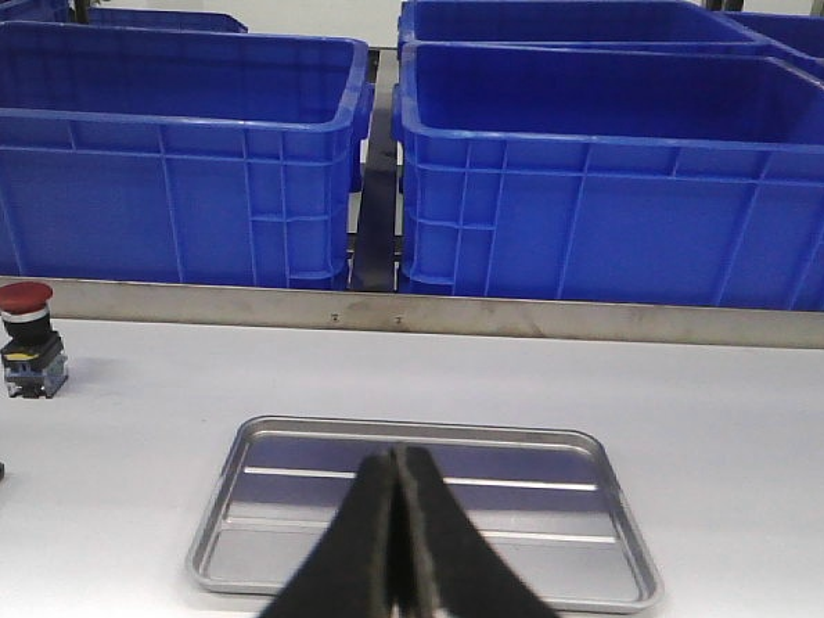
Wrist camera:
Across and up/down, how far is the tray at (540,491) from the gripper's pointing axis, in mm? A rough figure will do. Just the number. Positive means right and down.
[+90, +172]
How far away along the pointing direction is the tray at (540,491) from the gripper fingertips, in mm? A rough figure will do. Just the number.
253
